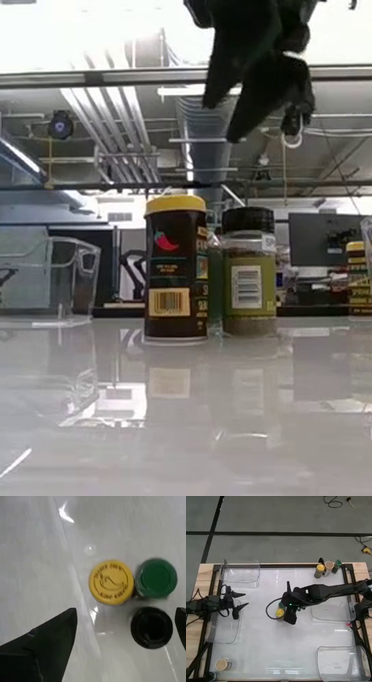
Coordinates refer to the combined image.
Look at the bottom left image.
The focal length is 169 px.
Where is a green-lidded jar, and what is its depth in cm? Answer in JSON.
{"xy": [155, 578], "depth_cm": 18.0}
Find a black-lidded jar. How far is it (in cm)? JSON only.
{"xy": [151, 627], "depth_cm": 18.2}
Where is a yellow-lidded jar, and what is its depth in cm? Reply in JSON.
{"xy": [111, 582], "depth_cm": 18.2}
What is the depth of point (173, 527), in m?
0.299
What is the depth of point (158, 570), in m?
0.181
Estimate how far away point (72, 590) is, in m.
0.294
